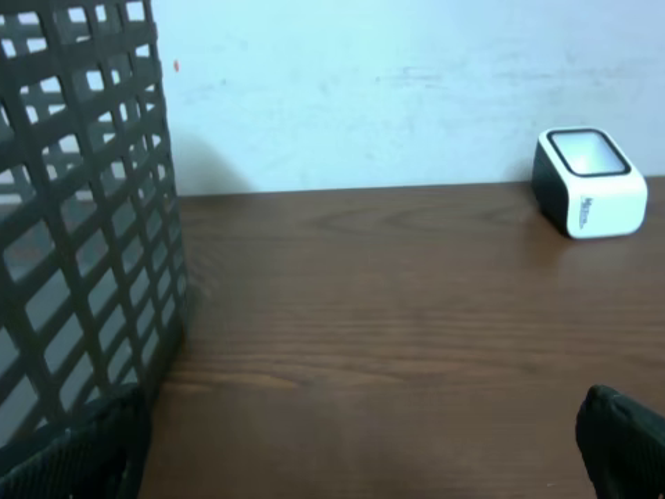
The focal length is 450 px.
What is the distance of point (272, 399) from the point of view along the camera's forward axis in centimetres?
31.4

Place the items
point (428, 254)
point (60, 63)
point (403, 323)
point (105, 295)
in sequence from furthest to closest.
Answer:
1. point (428, 254)
2. point (403, 323)
3. point (105, 295)
4. point (60, 63)

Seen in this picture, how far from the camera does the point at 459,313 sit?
14.86 inches

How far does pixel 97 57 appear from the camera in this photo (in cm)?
21.7

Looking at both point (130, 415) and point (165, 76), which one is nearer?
point (130, 415)

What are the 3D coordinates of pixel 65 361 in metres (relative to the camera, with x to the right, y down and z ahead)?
(-0.116, 0.049, 0.202)

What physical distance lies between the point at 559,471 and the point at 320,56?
0.480 meters

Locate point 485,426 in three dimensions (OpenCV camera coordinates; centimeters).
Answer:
(9.9, 11.4, 28.2)

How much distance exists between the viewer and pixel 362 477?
260 millimetres

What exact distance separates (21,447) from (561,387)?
31.8cm

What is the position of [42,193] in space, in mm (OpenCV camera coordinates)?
(-111, -22, 180)

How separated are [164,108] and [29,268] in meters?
0.159

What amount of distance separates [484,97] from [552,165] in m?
0.139

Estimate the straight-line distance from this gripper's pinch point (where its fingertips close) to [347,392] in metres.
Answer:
0.230

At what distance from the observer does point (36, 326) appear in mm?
183

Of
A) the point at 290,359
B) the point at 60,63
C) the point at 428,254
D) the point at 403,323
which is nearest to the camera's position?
the point at 60,63

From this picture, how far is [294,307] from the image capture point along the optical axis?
1.319ft

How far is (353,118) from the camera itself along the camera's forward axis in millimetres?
571

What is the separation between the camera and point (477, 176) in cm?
61.1

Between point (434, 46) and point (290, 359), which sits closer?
point (290, 359)

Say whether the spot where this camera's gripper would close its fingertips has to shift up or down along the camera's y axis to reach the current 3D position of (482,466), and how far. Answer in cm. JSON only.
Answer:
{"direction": "down", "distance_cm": 9.4}

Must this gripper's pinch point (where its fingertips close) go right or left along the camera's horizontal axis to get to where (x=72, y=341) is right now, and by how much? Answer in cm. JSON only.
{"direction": "left", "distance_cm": 12.1}

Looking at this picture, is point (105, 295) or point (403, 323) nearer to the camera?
point (105, 295)

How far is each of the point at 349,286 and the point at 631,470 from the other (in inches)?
13.77

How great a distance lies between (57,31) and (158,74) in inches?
4.33

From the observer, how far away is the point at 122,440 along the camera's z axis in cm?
9.1

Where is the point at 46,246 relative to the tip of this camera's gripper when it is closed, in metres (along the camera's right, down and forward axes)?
(-0.123, -0.035, 0.097)
